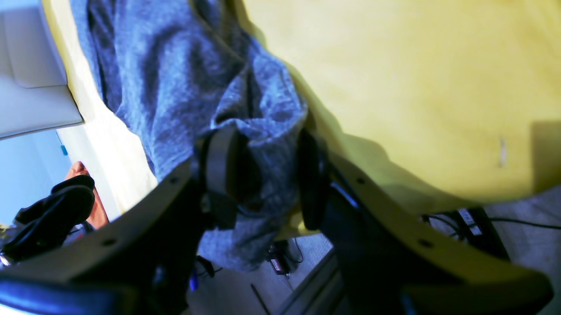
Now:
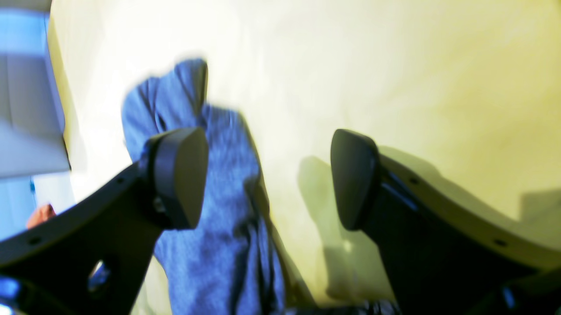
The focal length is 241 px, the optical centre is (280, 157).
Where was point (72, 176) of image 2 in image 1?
[86, 125]
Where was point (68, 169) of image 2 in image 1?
[81, 120]
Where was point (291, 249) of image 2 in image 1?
[339, 141]
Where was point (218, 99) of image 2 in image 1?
out of view
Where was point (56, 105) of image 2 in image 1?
[54, 55]
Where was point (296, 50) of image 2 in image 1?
out of view
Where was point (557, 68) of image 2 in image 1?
out of view
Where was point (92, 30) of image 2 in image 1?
out of view
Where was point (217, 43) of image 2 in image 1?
out of view
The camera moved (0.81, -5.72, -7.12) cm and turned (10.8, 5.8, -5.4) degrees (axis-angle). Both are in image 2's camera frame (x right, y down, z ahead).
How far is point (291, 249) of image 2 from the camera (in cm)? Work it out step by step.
Match in image 1: (339, 141)
Lens distortion: small
With the camera's turn undone = (339, 141) rotated by (-10.8, -5.8, 5.4) degrees = (313, 191)
Shift in y = 191 - 249 = -58 px
Pixels from centre = 191 - 157 = 34 px
Depth = (focal length * move down - pixels from centre * move ahead) / shift = (241 * (-5.72) - 34 * (-7.12)) / (-58) = (-1378.52 - (-242.08)) / (-58) = -1136.44 / (-58) = 19.6 cm
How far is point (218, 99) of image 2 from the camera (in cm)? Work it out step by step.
Match in image 1: out of view, so can't triangulate
Depth ~ 23.2 cm
